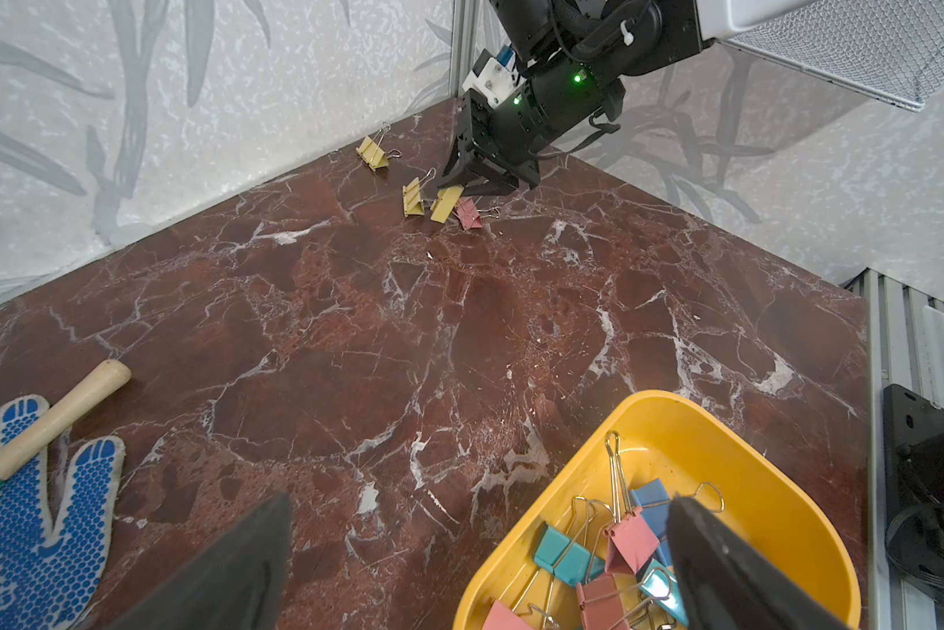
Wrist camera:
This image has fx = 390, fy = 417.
[INFO] the blue-dotted glove seen at x=22, y=568 approach depth from the fingertips: 3 inches.
[INFO] pre-approach end effector alignment for the blue-dotted glove seen at x=22, y=568: 11 inches to the left / 6 inches down.
